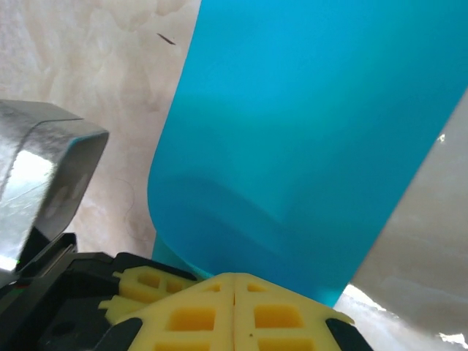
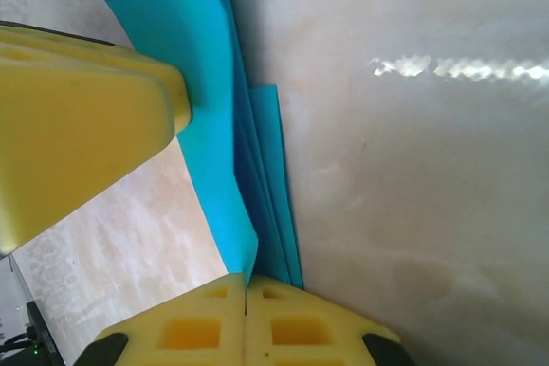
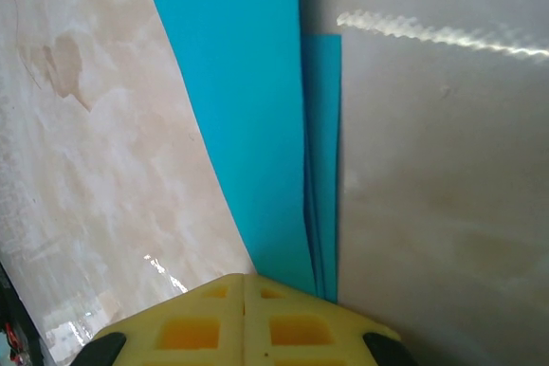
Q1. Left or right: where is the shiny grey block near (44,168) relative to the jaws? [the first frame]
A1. left

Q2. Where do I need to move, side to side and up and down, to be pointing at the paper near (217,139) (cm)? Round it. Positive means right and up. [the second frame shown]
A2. -1, 4

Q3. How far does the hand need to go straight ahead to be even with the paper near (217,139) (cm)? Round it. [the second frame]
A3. 1

